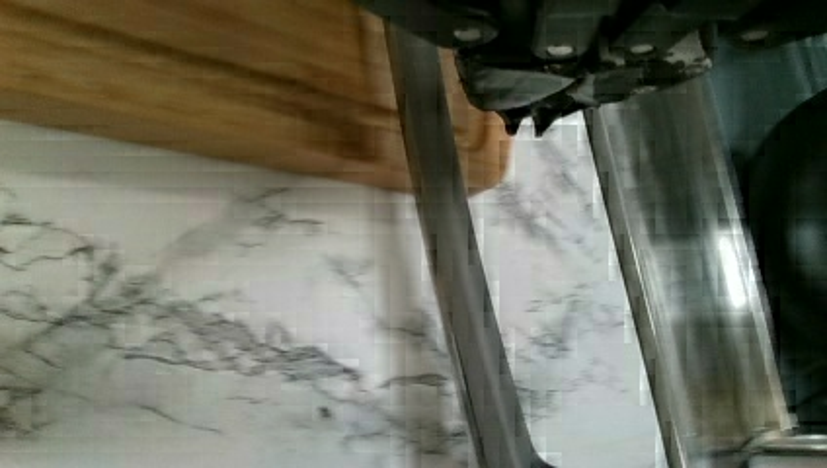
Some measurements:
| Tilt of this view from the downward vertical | 39° |
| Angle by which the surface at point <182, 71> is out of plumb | 88° |
